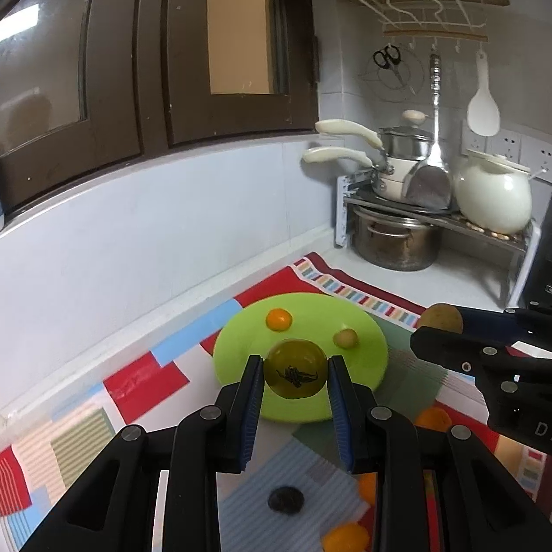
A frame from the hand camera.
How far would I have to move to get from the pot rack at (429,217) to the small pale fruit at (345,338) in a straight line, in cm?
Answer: Roughly 27.2 centimetres.
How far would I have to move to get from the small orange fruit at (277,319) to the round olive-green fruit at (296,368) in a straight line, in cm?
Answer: Roughly 25.8 centimetres.
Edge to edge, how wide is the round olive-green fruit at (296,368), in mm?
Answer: Roughly 28 millimetres.
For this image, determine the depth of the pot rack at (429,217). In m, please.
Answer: Roughly 0.418 metres.
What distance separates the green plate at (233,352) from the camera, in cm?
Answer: Roughly 33.2 centimetres.
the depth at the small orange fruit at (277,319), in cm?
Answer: Roughly 36.6 centimetres.
